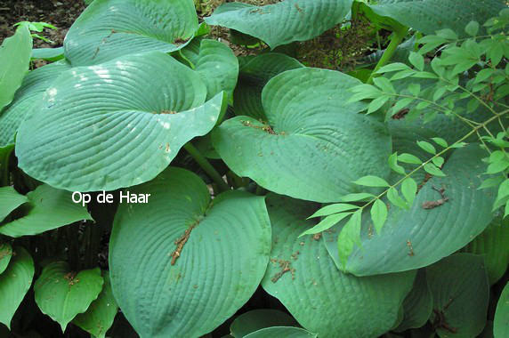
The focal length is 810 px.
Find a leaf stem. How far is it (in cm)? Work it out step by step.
Pixel: (389, 51)
Opposite edges: (368, 84), (405, 27)
Size in the image = sqrt((405 - 368)^2 + (84 - 27)^2) = 68 px
Real size: about 12.2 cm
Distance = focal length * real size / size in the image = 810 * 12.2 / 68 = 145.3 cm
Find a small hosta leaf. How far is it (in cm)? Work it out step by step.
Pixel: (66, 291)
Opposite edges: (36, 301), (102, 279)
Size in the image = sqrt((102 - 36)^2 + (301 - 279)^2) = 70 px
Real size: about 10.8 cm
Distance = focal length * real size / size in the image = 810 * 10.8 / 70 = 125.0 cm
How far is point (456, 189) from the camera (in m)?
1.194
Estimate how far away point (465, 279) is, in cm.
127.3
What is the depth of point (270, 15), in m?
1.359
